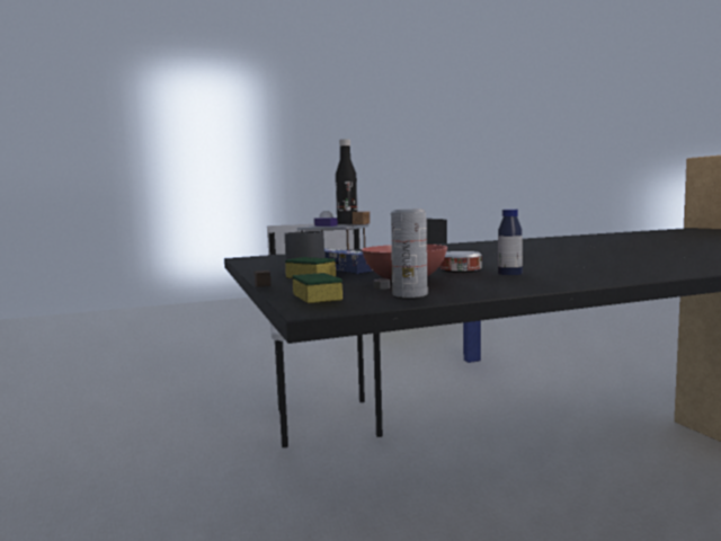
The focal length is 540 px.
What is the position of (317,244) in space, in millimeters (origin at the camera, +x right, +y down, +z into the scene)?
(-91, -55, 1123)

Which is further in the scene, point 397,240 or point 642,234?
point 642,234

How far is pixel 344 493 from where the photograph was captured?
69.35 inches

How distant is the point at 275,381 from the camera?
2.877 m

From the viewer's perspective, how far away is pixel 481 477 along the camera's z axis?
1.832m

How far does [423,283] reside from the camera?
803 mm

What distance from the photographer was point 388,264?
946mm

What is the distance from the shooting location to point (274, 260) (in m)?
1.390

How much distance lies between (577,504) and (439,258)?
1.141 metres

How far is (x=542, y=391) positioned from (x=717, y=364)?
78.0 centimetres

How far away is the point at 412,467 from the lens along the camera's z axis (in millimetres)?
1916

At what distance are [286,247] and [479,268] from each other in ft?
1.314

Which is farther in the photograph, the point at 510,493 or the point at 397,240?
the point at 510,493

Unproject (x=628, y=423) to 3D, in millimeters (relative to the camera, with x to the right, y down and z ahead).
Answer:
(1106, 631, 2218)

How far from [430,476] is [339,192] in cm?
104.3

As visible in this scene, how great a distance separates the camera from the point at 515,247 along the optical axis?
1005 mm

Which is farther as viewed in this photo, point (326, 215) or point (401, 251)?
point (326, 215)
